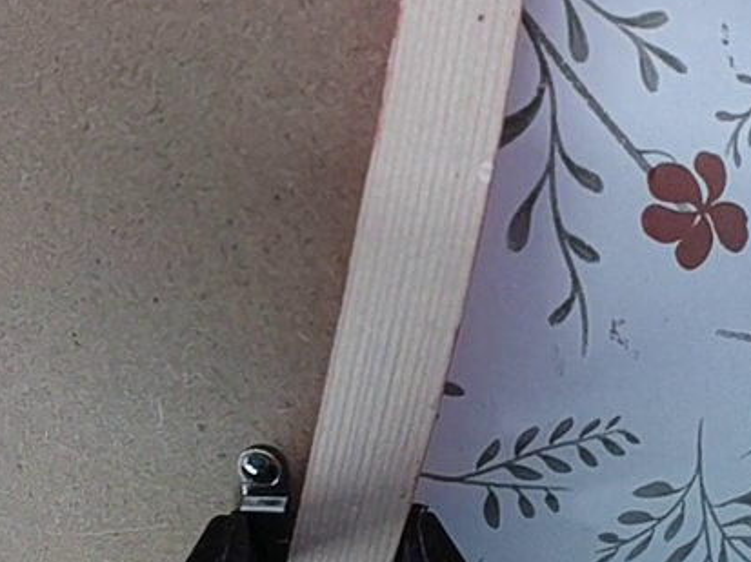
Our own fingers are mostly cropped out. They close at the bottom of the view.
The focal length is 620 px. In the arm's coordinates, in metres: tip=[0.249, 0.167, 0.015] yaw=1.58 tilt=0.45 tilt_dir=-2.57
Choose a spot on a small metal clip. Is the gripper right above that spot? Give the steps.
Small metal clip: pixel (260, 475)
Where the gripper would land: (324, 541)
Error right in the picture ≈ -0.011 m
Error up in the picture ≈ 0.011 m
Picture right, in the arm's axes = (cos(yaw), sin(yaw)) = (cos(1.58), sin(1.58)) = (-0.009, 1.000)
Picture up, in the arm's axes = (-sin(yaw), cos(yaw)) = (-1.000, -0.009)
Move = error right × picture right + error up × picture up = -0.011 × (-0.009, 1.000) + 0.011 × (-1.000, -0.009) = (-0.011, -0.011) m
Goal = tip + move = (0.249, 0.167) + (-0.011, -0.011) = (0.238, 0.156) m
Distance to move = √((-0.011)² + (-0.011)²) = 0.016 m
Lined up (within 0.02 m)? 0.016 < 0.02, so yes
